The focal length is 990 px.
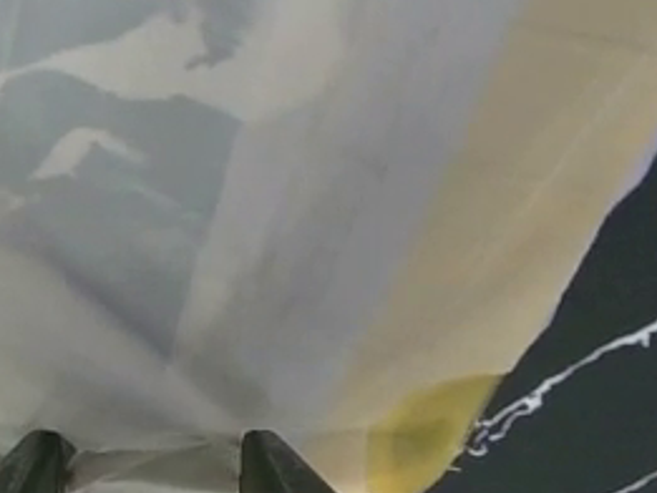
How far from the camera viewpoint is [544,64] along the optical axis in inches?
4.97

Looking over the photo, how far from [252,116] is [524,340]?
0.060 meters

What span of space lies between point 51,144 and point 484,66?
5.2 cm

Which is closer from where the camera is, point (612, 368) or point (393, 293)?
point (393, 293)

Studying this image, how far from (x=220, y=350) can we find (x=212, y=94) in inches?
1.59

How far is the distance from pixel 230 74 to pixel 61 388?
53mm

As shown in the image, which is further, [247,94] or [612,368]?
[612,368]

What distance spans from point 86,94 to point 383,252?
0.047 metres

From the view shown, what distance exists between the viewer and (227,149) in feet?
0.398

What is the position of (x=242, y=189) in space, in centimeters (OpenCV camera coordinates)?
(-1.1, -0.7, 12.5)

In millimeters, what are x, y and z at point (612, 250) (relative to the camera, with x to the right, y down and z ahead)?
(39, 1, 148)

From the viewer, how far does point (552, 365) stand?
0.160 metres

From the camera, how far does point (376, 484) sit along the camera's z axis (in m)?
0.167

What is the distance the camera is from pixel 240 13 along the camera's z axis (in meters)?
0.112

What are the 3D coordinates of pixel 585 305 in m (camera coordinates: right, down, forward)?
(0.037, 0.009, 0.154)

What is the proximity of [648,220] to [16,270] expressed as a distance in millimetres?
87

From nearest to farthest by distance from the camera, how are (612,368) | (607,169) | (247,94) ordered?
1. (247,94)
2. (607,169)
3. (612,368)

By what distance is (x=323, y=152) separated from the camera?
125 mm

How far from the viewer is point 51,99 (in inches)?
4.39

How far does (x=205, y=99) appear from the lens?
0.382ft

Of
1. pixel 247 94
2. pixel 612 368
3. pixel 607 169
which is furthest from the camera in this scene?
pixel 612 368

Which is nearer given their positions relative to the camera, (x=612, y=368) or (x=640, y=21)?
(x=640, y=21)

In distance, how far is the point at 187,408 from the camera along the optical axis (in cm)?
14.5
